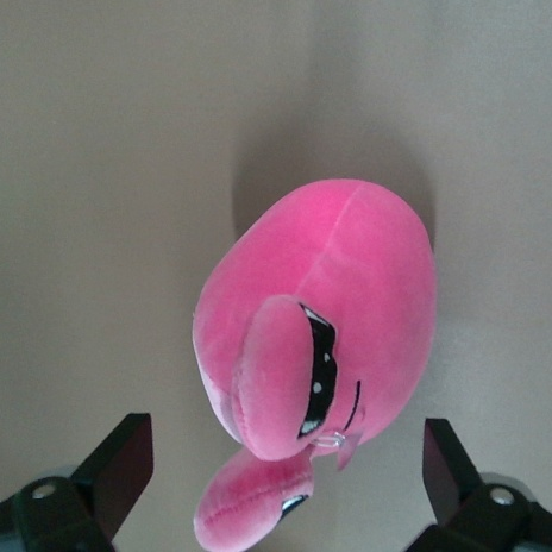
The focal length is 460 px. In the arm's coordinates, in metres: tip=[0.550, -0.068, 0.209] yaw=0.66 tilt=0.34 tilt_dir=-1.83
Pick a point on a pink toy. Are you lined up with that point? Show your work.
Pink toy: at (357, 344)
Where the gripper would land: (296, 429)
Offset right in the image ≈ 0.011 m
Offset up in the image ≈ 0.008 m
Image right, in the arm's axes = (cos(yaw), sin(yaw)) = (cos(0.66), sin(0.66)) = (0.790, 0.613)
Image up, in the arm's axes = (-sin(yaw), cos(yaw)) = (-0.613, 0.790)
Move = offset right × image right + offset up × image up = 0.011 × (0.790, 0.613) + 0.008 × (-0.613, 0.790) = (0.004, 0.013) m
New position = tip + move = (0.550, -0.068) + (0.004, 0.013) = (0.554, -0.055) m
Distance to move = √(0.004² + 0.013²) = 0.014 m
Lined up (within 0.02 m)? 0.014 < 0.02, so yes
